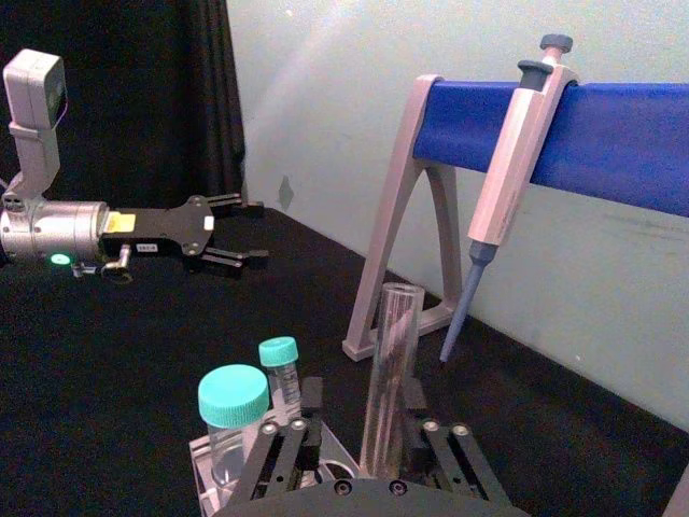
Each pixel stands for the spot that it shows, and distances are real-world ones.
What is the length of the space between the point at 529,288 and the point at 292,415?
12.17 inches

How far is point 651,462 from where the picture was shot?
31.9 cm

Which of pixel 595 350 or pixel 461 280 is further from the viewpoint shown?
pixel 461 280

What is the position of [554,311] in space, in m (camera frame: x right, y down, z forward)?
(0.218, 0.054, 0.432)

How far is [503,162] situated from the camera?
277mm

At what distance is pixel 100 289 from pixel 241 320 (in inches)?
8.87

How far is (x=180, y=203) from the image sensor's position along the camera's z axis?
1.005 metres

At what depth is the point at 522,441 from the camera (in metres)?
0.340

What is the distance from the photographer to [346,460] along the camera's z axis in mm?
237

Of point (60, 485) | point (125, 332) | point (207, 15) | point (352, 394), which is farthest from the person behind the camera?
point (207, 15)

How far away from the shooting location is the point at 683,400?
1.155 ft

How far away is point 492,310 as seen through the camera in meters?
0.499

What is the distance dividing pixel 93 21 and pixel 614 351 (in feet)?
3.299

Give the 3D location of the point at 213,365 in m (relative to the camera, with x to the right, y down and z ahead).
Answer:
(-0.129, 0.107, 0.425)

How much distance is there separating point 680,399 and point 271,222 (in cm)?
68.6

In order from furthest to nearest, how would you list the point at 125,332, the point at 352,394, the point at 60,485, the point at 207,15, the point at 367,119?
the point at 207,15 → the point at 367,119 → the point at 125,332 → the point at 352,394 → the point at 60,485

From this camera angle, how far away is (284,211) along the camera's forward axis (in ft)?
2.960

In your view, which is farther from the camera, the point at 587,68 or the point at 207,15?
the point at 207,15

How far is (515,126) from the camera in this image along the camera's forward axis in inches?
10.59

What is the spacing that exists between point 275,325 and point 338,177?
1.020 ft

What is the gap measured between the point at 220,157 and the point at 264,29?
1.012 feet

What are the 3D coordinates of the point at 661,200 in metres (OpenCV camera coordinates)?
(0.175, -0.032, 0.229)

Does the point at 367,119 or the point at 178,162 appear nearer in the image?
the point at 367,119
